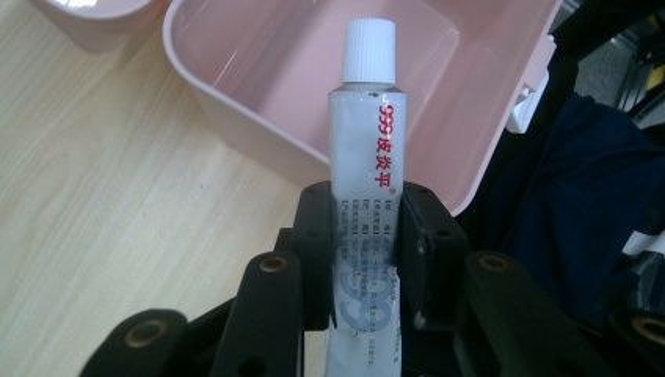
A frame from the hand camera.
Between the surface at x=502, y=181 and the ribbed white cap located at x=369, y=49, the object deeper in the scene is the surface at x=502, y=181.
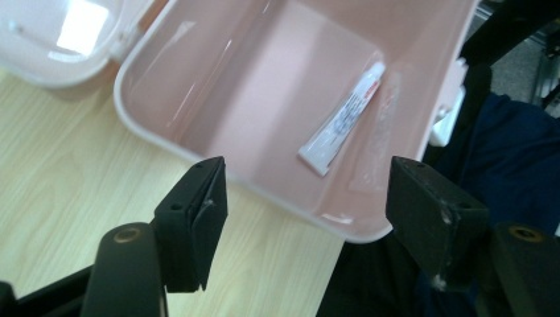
Between the surface at x=157, y=186 and the surface at x=263, y=15, the object deeper in the scene is the surface at x=263, y=15.
